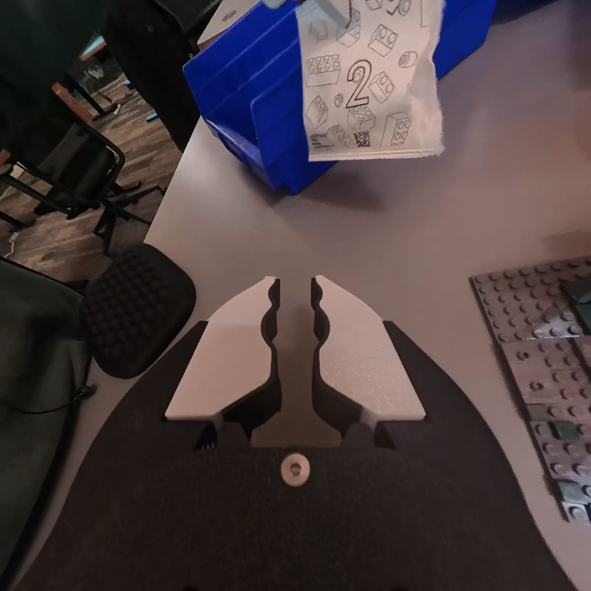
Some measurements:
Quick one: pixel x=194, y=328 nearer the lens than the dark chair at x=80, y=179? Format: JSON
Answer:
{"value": true}
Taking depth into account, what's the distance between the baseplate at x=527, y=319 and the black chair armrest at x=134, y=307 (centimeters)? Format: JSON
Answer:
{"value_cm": 33.3}
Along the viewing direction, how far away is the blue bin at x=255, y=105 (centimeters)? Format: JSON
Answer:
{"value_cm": 18.9}
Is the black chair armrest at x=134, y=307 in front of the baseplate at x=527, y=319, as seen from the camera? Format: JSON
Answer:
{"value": false}
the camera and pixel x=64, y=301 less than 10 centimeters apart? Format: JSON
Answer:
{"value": false}
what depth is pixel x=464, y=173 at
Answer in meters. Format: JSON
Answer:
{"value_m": 0.210}
